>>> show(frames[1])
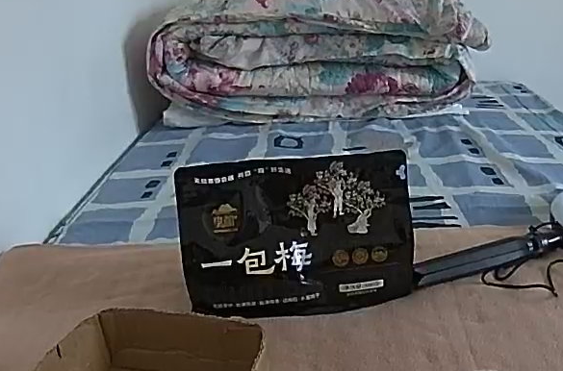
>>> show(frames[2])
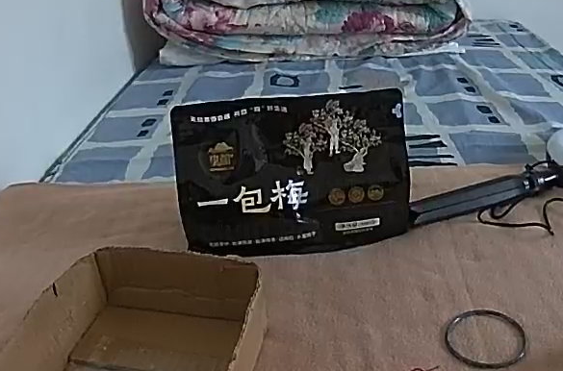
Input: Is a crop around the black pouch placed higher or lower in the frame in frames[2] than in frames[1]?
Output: higher
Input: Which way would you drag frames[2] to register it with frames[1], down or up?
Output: down
